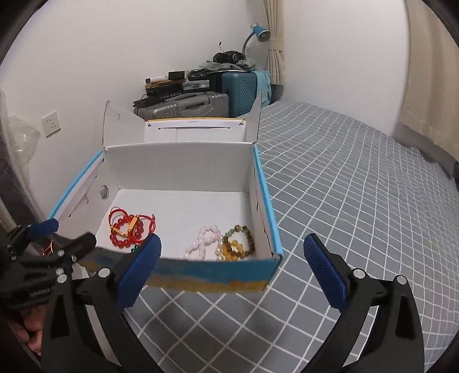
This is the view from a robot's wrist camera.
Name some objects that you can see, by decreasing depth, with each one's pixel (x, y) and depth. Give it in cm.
teal suitcase: [240, 87], 85.9 cm
black headphones: [233, 57], 83.2 cm
gray suitcase: [205, 104], 77.1 cm
open cardboard box: [191, 174], 36.7 cm
red bead bracelet: [121, 240], 27.4 cm

